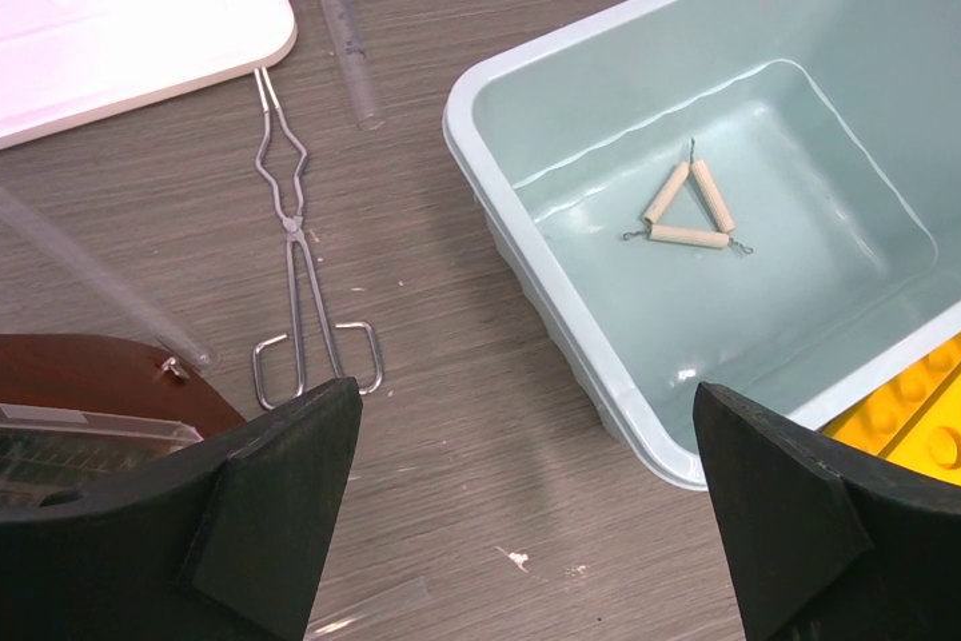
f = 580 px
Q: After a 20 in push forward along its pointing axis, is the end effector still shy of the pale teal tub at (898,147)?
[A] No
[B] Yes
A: A
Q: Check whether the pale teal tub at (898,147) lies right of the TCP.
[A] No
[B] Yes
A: B
